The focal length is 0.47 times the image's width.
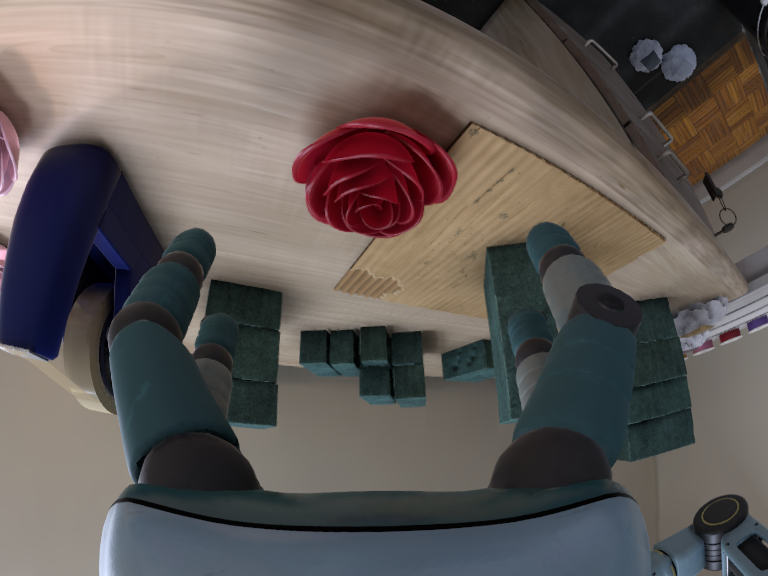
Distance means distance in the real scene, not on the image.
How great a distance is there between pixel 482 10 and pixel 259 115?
0.848m

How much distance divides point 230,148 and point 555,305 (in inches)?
6.84

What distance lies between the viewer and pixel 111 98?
126 millimetres

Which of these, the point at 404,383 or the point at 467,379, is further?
the point at 467,379

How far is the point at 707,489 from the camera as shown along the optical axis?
2.950 feet

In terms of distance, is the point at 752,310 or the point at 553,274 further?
the point at 752,310

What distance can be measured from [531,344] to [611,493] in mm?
90

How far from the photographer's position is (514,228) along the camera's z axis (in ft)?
0.813

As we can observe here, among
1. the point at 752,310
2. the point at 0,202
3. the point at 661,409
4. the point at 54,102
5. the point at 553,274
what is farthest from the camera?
the point at 752,310

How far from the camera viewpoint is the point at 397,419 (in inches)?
30.13

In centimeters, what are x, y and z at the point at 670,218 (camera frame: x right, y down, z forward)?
(24.3, -5.9, 23.2)

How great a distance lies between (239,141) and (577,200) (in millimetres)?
214

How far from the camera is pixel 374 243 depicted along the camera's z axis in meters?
0.264

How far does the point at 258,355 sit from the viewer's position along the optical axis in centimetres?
31.0

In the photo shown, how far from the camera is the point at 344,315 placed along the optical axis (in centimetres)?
40.8

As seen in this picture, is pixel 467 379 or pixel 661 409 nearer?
pixel 661 409

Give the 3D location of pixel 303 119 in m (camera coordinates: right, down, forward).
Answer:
(-0.040, -0.083, 0.160)

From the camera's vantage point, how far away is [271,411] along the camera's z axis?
0.975 ft

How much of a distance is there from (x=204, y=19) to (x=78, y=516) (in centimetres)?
77.1

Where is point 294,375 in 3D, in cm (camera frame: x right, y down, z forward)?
(-18.3, 17.9, 70.5)

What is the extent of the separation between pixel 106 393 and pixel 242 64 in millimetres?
226

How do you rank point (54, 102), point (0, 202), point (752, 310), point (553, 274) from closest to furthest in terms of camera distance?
point (553, 274) → point (54, 102) → point (0, 202) → point (752, 310)

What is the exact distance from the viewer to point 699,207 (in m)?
0.438
